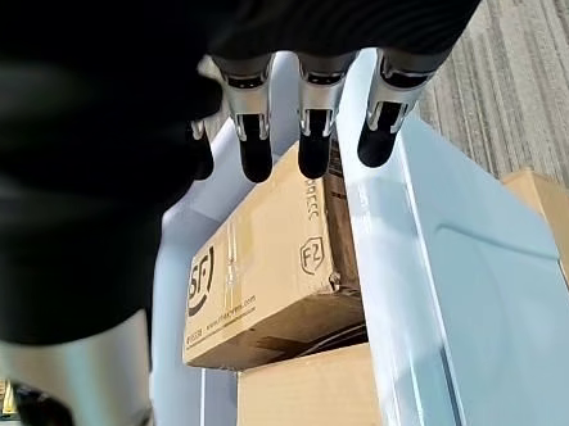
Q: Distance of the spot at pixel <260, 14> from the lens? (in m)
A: 0.07 m
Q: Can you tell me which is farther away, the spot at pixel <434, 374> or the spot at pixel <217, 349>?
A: the spot at pixel <217, 349>
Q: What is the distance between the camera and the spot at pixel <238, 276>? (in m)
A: 0.36 m
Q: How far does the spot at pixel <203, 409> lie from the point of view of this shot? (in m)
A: 0.46 m
